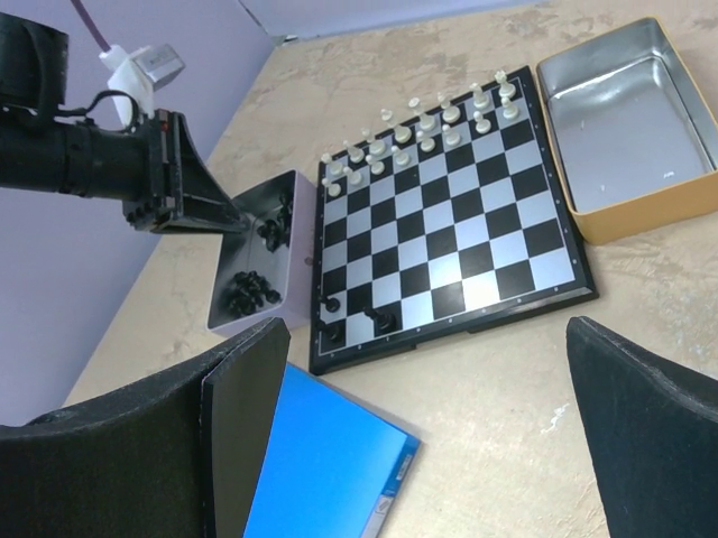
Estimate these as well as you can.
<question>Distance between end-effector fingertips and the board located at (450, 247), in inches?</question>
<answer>The board located at (450, 247) is 12.5 inches away.</answer>
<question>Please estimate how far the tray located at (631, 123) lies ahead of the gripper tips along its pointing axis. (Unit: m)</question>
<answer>That'd be 0.308 metres.</answer>
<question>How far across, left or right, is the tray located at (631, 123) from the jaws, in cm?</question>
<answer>Estimate: 18.6 centimetres right.</answer>
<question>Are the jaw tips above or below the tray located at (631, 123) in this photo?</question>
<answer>The jaw tips appear below the tray located at (631, 123) in the photo.</answer>
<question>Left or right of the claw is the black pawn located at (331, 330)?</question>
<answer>Going by the photo, left.</answer>
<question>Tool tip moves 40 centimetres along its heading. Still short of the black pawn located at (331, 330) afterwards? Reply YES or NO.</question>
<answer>NO</answer>
